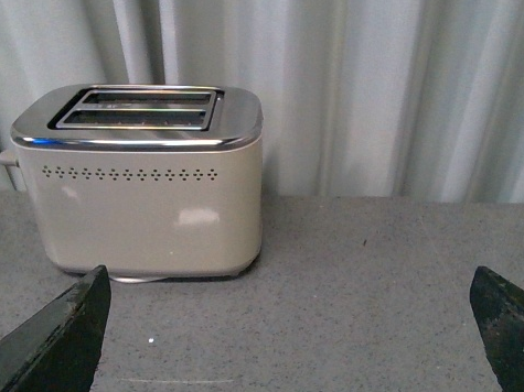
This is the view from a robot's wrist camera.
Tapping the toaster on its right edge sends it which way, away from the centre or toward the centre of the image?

Away from the centre.

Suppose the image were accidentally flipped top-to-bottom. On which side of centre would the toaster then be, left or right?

Left.

